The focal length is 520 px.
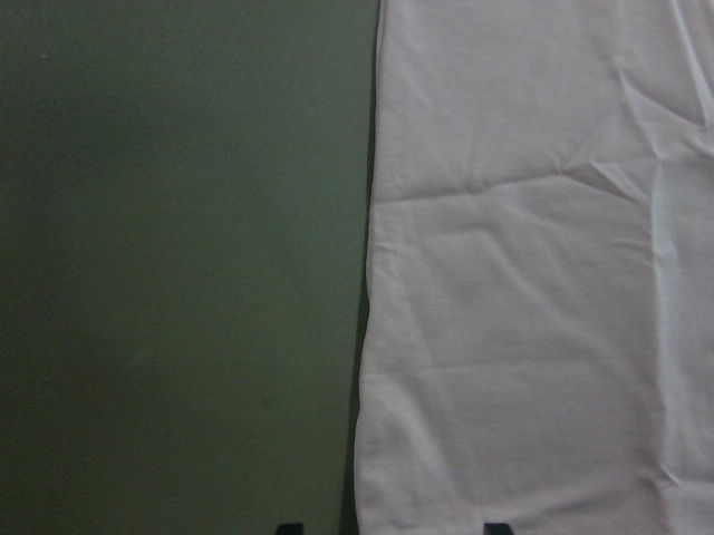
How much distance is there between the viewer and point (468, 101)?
0.625ft

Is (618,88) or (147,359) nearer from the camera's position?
(147,359)

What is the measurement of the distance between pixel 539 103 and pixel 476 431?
122 millimetres

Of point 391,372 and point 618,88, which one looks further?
point 618,88

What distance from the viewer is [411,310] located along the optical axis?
7.05 inches

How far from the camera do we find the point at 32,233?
0.17 m

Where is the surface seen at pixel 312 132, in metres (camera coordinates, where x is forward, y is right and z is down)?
(0.182, -0.016, -0.049)

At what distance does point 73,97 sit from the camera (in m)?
0.17

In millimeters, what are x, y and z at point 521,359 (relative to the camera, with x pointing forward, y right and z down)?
(183, 58, 31)

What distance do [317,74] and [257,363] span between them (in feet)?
0.34

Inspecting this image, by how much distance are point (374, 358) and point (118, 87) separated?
126 millimetres

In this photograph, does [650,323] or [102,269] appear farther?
[650,323]

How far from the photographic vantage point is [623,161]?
19.6cm

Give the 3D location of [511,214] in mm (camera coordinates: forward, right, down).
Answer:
(188, 56, -20)

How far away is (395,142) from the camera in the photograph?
185 millimetres

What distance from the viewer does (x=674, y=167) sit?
199 millimetres

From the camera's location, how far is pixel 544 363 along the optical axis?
0.18 m

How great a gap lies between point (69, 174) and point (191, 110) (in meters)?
0.04

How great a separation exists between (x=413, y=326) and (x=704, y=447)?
11.7cm

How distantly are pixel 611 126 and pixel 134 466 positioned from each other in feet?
0.68

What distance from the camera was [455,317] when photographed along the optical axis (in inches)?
7.13
